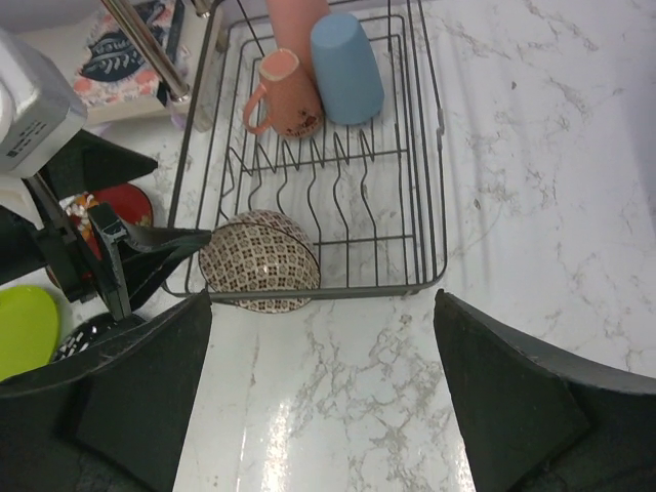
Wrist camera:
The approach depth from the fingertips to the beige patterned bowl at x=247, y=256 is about 15 centimetres.
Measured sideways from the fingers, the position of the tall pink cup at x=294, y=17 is 3 centimetres to the left.
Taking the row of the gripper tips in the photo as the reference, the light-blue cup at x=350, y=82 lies above it.
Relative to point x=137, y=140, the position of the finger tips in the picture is lower.
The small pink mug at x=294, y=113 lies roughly 37 centimetres from the fingertips.
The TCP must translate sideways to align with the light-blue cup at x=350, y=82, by 3 centimetres to the right.
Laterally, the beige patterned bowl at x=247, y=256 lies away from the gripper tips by 7 centimetres to the left.
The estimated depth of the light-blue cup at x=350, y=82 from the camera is 44 centimetres.
